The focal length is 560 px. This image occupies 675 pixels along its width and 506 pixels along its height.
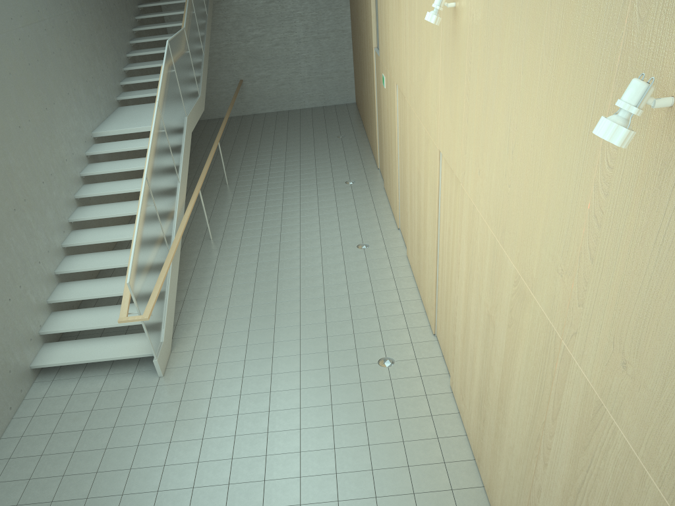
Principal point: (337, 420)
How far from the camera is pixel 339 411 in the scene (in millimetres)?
5644

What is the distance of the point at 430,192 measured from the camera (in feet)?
18.9

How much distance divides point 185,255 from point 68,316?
8.16 ft

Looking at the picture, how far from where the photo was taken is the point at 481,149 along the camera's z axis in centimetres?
378

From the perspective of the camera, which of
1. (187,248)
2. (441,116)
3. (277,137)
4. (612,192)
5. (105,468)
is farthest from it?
(277,137)

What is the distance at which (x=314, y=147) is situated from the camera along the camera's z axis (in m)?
12.7

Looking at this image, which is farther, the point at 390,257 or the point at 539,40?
the point at 390,257

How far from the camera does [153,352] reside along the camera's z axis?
20.4 ft

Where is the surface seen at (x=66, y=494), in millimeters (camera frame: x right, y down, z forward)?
(-2471, 675, 5113)

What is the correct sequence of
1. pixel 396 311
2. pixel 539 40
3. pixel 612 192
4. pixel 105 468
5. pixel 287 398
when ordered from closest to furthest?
1. pixel 612 192
2. pixel 539 40
3. pixel 105 468
4. pixel 287 398
5. pixel 396 311

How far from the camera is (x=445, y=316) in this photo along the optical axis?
19.0 ft

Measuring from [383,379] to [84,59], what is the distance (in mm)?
7579

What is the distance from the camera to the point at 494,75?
11.0 ft

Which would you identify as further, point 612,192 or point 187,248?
point 187,248

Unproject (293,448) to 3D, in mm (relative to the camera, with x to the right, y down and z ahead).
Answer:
(-421, 263, 5301)

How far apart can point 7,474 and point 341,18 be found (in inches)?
567

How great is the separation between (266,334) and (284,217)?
3718mm

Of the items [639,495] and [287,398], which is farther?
[287,398]

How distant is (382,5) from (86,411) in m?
7.01

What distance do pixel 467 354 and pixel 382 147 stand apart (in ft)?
22.7

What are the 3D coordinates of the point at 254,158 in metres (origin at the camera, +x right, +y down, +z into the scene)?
(-1.84, -5.84, 12.47)

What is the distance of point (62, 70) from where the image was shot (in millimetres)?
8137

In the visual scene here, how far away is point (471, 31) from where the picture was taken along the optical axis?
3729 mm
